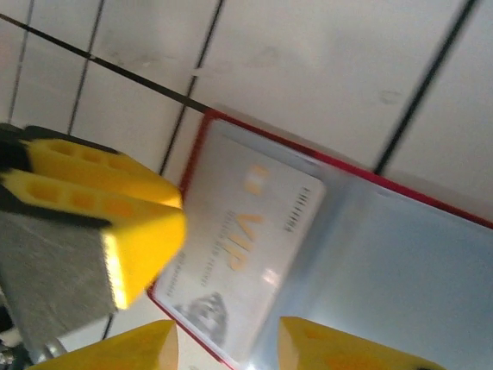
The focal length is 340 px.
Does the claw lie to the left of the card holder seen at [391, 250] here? Yes
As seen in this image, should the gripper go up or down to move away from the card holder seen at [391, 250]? Down
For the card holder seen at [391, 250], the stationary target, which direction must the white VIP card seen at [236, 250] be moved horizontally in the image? Right
